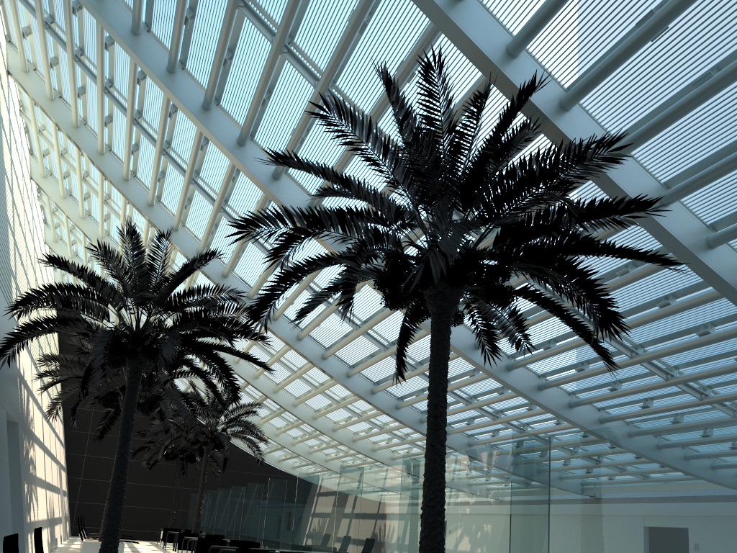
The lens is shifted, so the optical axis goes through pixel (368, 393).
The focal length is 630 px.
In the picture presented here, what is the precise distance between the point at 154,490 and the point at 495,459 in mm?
29899

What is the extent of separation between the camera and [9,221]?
15.3 metres

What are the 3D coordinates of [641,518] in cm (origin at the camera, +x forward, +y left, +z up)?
(581, -253, -115)

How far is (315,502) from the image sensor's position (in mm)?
14789

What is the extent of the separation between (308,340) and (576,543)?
13.8 meters

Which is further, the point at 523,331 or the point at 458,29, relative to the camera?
the point at 523,331

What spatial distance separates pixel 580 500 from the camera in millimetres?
6587

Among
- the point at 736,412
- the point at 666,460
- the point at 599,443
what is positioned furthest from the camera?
the point at 599,443

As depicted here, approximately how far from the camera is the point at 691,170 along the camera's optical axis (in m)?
8.40

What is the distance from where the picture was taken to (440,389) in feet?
24.1

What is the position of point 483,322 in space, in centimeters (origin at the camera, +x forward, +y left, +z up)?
(943, -173, 106)

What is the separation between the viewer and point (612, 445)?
20.6ft

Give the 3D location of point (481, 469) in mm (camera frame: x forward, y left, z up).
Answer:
(8427, -1522, -1027)

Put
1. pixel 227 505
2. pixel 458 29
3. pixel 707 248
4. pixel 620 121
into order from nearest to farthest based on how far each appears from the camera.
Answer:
pixel 458 29 → pixel 707 248 → pixel 227 505 → pixel 620 121

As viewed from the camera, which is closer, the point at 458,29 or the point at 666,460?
the point at 666,460

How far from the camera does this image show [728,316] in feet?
34.5

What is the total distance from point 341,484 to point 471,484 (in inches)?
159

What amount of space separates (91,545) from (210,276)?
8073 mm

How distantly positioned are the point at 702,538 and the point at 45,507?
19.2 meters

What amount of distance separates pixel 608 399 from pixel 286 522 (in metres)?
8.80

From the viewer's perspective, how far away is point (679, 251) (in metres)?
8.75

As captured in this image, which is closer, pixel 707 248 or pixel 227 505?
pixel 707 248

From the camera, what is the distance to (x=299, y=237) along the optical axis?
321 inches
